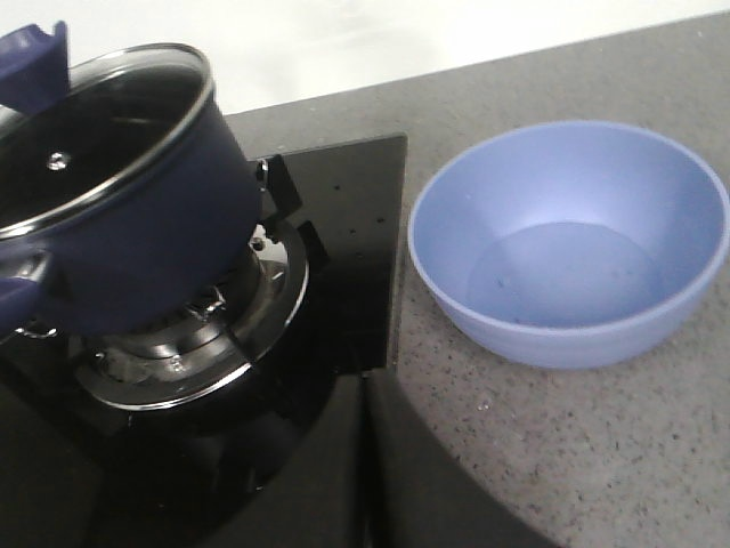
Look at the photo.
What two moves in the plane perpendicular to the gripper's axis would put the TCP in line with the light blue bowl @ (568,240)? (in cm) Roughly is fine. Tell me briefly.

You'd move 12 centimetres right and 4 centimetres down.

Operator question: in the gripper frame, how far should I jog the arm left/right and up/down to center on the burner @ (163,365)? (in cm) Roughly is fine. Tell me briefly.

The gripper should go 13 centimetres left and 12 centimetres down.

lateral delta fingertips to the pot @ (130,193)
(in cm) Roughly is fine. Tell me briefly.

Something like 11 centimetres left.

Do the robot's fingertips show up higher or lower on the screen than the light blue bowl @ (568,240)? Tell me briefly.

The robot's fingertips are lower in the photo.

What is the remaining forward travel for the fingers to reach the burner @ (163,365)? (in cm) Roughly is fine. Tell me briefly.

The burner @ (163,365): 22 centimetres.

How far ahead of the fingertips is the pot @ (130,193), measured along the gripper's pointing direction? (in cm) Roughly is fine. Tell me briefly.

Around 16 centimetres to go.

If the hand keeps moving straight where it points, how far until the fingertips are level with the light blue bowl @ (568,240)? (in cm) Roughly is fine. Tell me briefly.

The light blue bowl @ (568,240): 22 centimetres.

